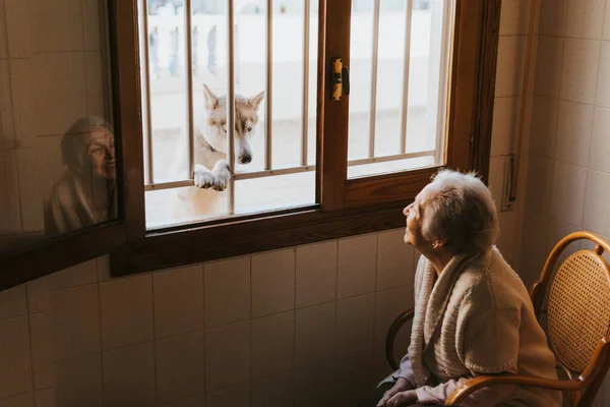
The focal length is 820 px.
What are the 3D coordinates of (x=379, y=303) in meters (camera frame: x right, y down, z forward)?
(0.26, 0.35, 2.86)

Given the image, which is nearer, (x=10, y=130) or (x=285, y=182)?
(x=10, y=130)

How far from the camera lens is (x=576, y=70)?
2.80m

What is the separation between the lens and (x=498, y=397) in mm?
2082

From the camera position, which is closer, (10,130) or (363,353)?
(10,130)

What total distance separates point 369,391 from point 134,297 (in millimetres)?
983

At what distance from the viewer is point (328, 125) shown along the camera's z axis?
8.33 ft

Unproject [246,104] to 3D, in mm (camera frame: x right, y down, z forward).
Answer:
(-186, -315, 2619)

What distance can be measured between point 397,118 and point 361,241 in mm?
452

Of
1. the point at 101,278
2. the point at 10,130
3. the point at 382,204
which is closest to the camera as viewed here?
the point at 10,130

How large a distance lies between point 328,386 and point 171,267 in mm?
765

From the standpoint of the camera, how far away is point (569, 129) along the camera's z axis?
9.38 ft

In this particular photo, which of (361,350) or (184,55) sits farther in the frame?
(361,350)

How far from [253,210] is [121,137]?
0.55m

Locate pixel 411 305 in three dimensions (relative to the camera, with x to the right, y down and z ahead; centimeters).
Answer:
(38, 36, 293)

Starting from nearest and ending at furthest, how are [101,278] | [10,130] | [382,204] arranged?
1. [10,130]
2. [101,278]
3. [382,204]

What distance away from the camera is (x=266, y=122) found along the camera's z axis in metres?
2.60

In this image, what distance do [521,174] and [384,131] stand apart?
586 mm

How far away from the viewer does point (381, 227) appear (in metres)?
2.77

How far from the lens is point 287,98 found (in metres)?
2.79

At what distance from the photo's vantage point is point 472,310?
81.1 inches

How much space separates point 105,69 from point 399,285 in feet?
4.26

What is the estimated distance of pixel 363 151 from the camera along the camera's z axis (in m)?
2.79
